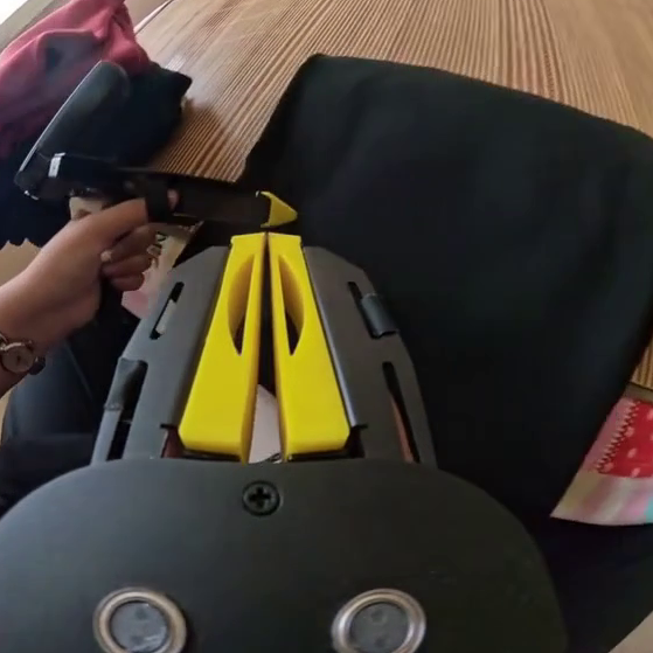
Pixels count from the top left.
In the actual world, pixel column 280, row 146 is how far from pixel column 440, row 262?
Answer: about 19.2 cm
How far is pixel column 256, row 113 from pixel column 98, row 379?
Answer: about 37.0 cm
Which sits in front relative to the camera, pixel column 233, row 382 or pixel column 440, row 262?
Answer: pixel column 233, row 382
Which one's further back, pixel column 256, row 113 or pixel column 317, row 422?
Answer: pixel column 256, row 113
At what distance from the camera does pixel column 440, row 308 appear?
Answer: about 21.9 cm
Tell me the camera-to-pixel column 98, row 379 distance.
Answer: about 30.9 cm
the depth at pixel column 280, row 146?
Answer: about 28.7 cm
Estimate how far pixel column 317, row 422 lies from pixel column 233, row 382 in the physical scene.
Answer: about 2.0 cm
